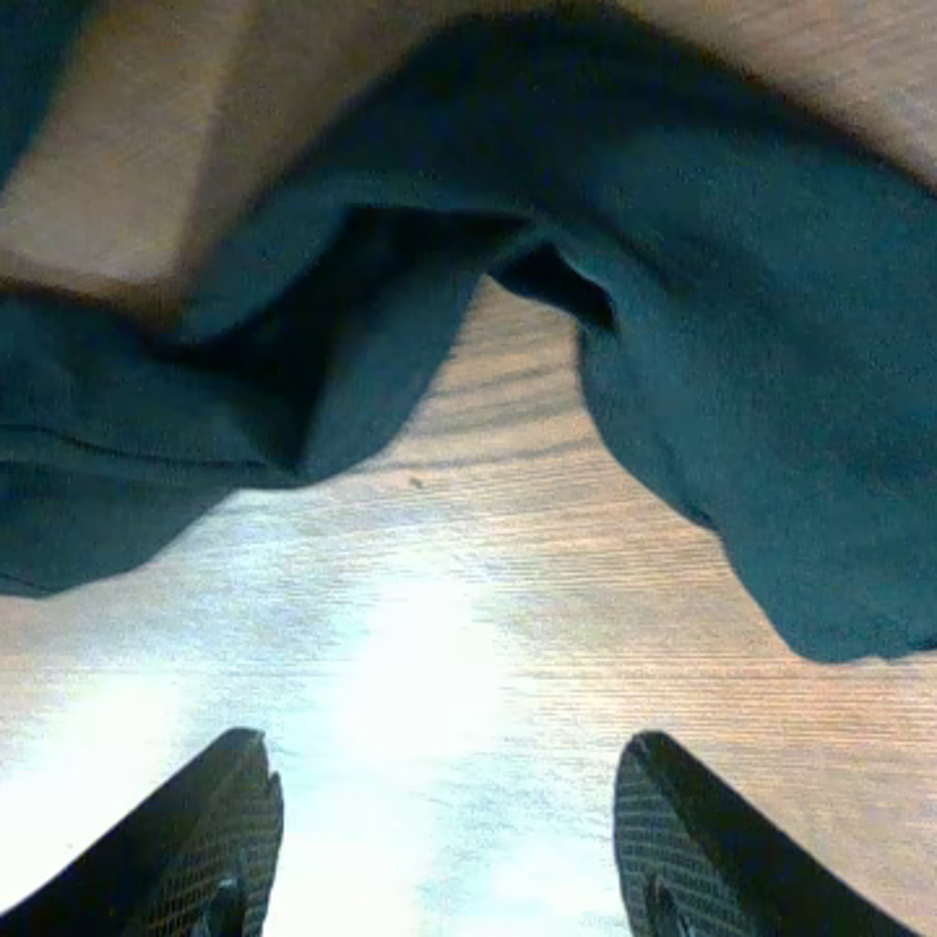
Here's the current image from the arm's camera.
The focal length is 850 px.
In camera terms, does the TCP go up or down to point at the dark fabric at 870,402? up
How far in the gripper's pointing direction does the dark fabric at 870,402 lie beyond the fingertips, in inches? 3.3 inches
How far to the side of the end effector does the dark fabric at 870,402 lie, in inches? right by 3.3 inches
